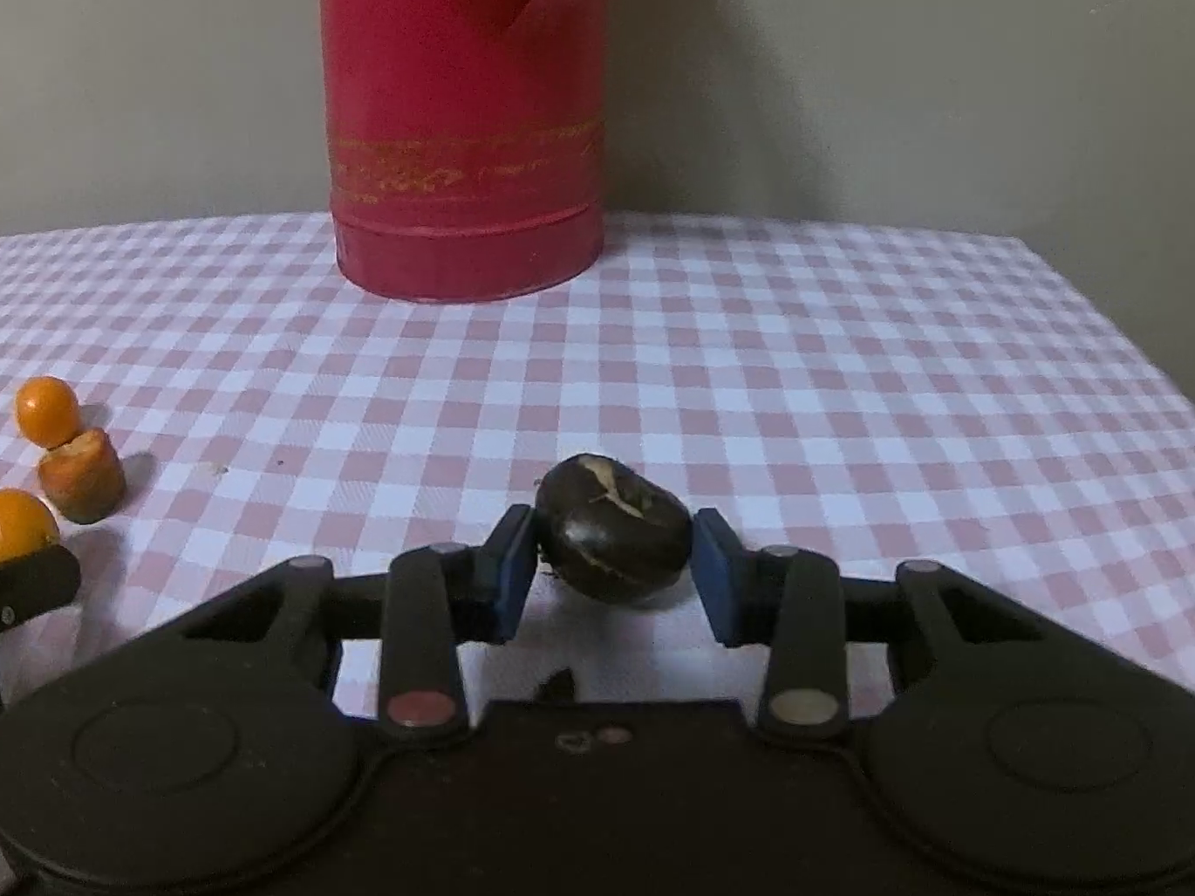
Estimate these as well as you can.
(1) If you guide a person sharing the camera's view toward the carrot stub by clock directions, with 12 straight ahead, is it closer to 3 o'clock or 9 o'clock?
a) 3 o'clock
b) 9 o'clock
Solution: b
(2) Dragging the mouse pointer from the carrot stub to the dark brown chestnut-like fruit at (614, 531) in this image, which way would it move, right or left?
a) right
b) left
Solution: a
